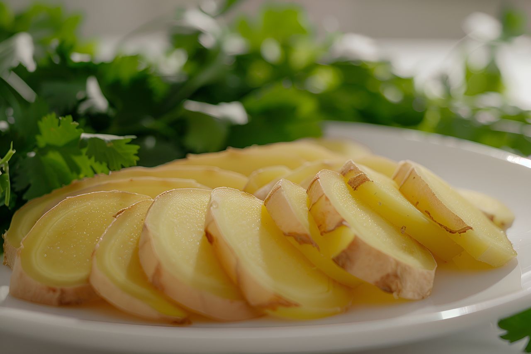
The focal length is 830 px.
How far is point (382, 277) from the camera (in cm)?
24.8
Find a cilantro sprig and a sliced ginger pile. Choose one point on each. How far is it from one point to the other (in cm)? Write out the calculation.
Cilantro sprig: pixel (69, 155), depth ≈ 29.7 cm
Sliced ginger pile: pixel (252, 233), depth ≈ 25.6 cm
Gap across the image ≈ 7.1 cm
Depth gap = 29.7 − 25.6 = 4.1 cm
Straight-line distance = √(gap across the image² + depth gap²) = √(7.1² + 4.1²) = 8.2 cm
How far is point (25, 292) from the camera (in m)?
0.248
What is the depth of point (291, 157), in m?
0.337
